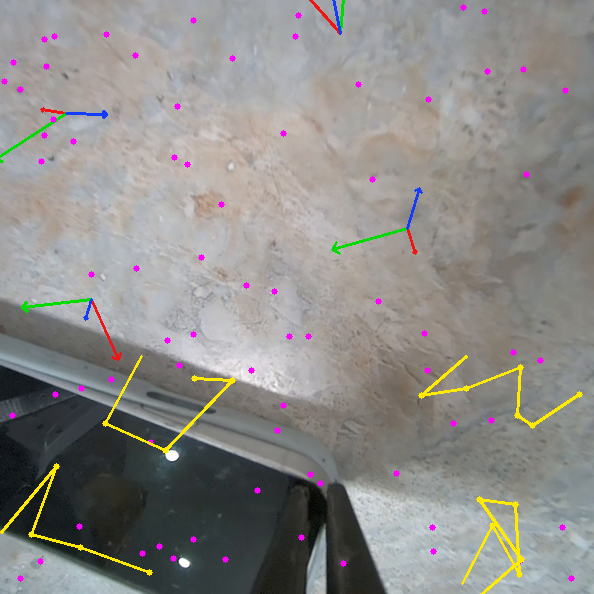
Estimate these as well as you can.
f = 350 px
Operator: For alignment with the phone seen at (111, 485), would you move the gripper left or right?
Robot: left
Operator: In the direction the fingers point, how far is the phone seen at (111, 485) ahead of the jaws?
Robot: around 1.7 cm
